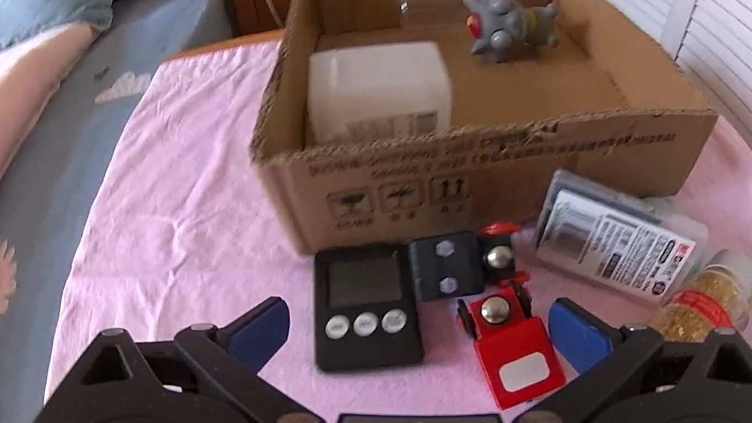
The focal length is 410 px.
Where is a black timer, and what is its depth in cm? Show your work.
Location: (367, 313)
Edges: (315, 312), (415, 303)
Size in the image = sqrt((415 - 315)^2 + (312 - 303)^2) = 100 px
Actual size ≈ 5.1 cm
Distance from the camera = focal length * actual size / size in the image = 410 * 5.1 / 100 = 20.9 cm
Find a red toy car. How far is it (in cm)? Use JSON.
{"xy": [511, 340], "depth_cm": 14.7}
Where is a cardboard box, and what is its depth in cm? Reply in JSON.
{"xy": [634, 143], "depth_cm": 19.5}
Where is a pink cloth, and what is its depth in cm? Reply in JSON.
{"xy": [182, 243], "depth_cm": 23.4}
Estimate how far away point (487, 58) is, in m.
0.332
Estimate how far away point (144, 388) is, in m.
0.060
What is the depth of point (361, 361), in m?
0.184
